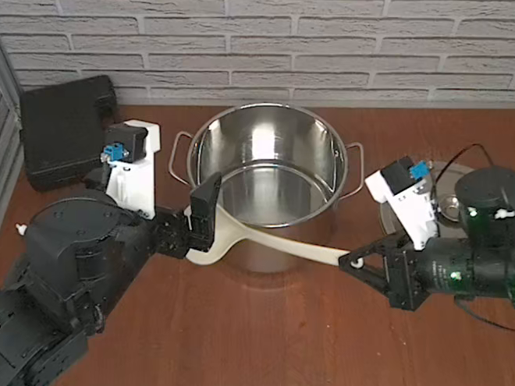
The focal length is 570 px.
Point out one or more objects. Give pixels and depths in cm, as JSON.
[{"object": "black plastic tool case", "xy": [58, 115], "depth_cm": 113.4}]
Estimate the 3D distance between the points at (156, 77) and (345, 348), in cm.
68.3
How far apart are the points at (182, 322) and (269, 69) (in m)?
0.548
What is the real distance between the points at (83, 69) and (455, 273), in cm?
91.9
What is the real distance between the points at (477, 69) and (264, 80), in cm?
45.5
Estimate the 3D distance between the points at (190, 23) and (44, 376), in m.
0.806
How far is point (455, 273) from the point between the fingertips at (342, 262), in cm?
14.1
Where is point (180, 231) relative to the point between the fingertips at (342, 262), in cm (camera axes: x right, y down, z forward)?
-17.2, -4.7, -9.3
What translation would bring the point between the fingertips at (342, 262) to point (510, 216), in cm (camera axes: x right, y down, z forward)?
11.7, -7.0, -17.3
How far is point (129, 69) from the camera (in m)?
1.200
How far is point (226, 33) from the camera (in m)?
1.138
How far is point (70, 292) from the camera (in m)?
0.459
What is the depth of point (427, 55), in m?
1.185
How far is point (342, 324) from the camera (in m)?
0.916
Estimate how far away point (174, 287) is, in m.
0.967
